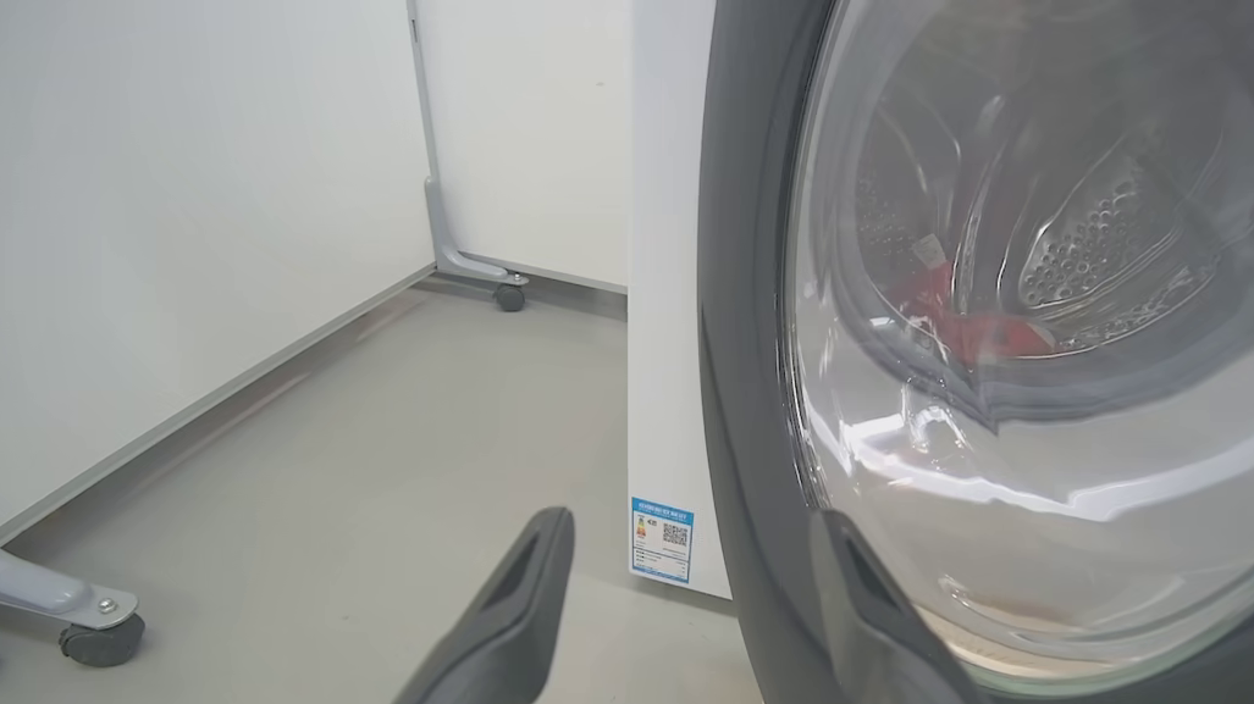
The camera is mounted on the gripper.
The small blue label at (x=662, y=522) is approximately 6.1 centimetres in width.
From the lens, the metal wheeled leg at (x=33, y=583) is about 51.7 centimetres away.
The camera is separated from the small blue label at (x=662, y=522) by 57.4 centimetres.
